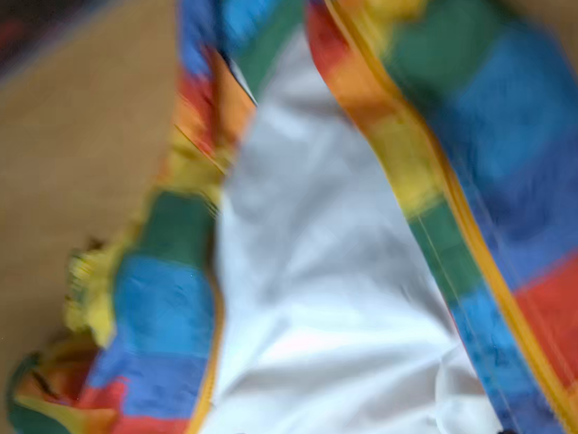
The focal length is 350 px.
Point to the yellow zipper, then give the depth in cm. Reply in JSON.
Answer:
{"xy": [499, 289], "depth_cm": 17.1}

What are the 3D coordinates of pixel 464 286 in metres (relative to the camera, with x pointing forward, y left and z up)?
(0.180, -0.098, -0.036)

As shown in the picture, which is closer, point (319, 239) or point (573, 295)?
point (573, 295)

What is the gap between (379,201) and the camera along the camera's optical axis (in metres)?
0.21

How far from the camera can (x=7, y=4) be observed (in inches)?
19.18

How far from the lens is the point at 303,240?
223 mm

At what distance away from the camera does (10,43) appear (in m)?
0.54

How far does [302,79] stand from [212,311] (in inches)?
6.46

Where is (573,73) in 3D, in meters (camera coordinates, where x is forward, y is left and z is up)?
(0.177, -0.160, 0.077)

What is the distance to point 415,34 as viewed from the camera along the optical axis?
222 mm

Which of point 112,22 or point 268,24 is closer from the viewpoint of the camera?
point 268,24

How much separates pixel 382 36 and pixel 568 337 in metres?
0.20

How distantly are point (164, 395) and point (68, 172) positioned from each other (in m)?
0.30

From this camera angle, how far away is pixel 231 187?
271 mm

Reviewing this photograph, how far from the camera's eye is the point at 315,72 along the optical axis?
252mm

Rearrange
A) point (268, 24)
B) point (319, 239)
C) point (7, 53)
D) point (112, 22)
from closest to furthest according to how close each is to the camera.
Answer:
1. point (319, 239)
2. point (268, 24)
3. point (112, 22)
4. point (7, 53)

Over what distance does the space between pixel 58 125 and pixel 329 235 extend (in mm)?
402

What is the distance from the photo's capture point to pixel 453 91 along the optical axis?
0.20 meters
